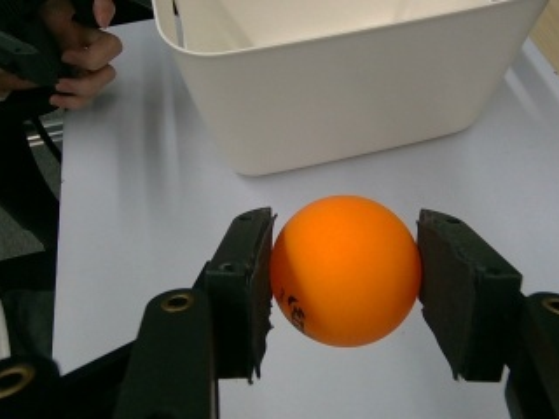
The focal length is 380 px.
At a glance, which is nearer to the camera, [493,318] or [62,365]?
[493,318]

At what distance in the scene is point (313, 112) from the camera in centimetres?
27.4

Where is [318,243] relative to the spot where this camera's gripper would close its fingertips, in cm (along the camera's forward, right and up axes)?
(-3.7, -0.9, 0.0)

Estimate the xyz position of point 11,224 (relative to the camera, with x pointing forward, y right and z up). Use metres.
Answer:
(1.171, -0.787, -0.043)

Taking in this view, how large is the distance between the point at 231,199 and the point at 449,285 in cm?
28.0

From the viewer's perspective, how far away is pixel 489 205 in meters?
0.320

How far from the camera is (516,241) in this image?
303 millimetres

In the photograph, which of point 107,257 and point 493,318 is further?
point 107,257

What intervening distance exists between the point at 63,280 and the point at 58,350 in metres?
0.055

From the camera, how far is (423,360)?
0.268 metres

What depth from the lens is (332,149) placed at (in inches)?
12.62

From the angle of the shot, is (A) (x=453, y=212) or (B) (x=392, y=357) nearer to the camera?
(B) (x=392, y=357)

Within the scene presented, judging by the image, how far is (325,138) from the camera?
12.06 inches

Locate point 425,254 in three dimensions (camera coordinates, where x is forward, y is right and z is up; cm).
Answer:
(8.8, 3.5, -1.1)

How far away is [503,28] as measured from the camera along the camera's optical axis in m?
0.234

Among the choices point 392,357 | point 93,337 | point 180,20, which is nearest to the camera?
point 392,357

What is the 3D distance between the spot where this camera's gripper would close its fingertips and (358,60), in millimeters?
162

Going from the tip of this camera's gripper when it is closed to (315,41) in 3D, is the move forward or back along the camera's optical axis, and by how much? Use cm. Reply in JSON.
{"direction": "forward", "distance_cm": 10.4}

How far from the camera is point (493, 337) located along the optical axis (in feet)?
0.226

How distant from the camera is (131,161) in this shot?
1.222ft

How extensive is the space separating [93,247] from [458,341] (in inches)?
12.81

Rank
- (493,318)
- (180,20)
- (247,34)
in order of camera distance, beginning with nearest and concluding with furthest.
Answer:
(493,318), (180,20), (247,34)

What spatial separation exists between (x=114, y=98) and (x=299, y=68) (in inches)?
10.16

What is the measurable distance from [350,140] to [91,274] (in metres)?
0.241

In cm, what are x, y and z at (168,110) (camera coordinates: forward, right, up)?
(39.8, -11.3, 10.1)

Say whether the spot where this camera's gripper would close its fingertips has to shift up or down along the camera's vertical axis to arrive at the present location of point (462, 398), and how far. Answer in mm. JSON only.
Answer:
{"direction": "down", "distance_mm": 126}

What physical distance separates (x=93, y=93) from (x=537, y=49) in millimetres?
465
